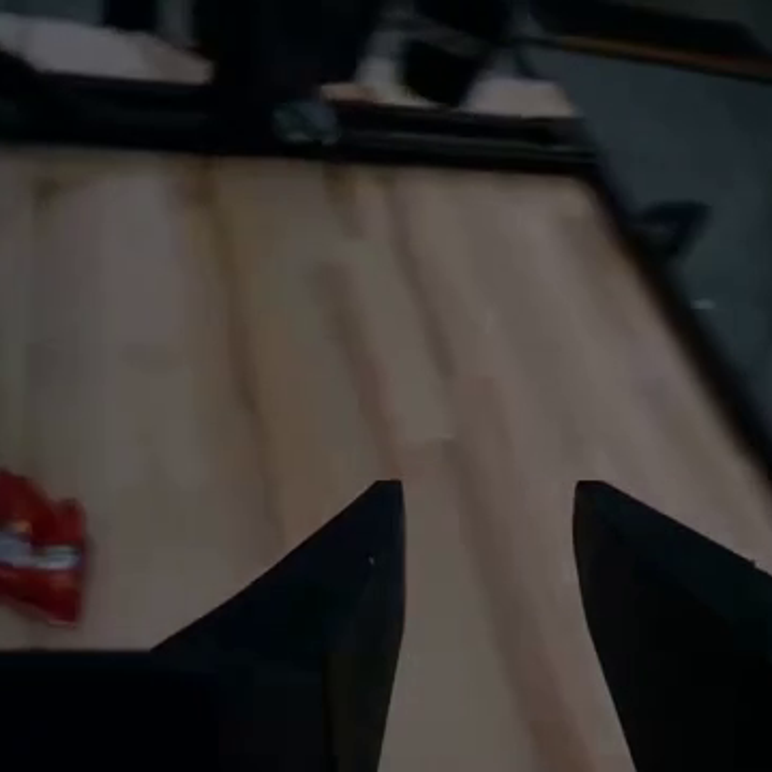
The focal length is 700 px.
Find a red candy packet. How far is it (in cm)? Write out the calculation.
Pixel: (11, 558)
Edges: (1, 601), (35, 486)
Apparent span = sqrt((35 - 1)^2 + (601 - 486)^2) = 120 px
Physical span: about 6.0 cm
Distance from the camera = focal length * physical span / apparent span = 700 * 6.0 / 120 = 35.0 cm
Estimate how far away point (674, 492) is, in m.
0.524
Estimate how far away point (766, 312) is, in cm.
222.2
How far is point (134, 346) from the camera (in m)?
0.462
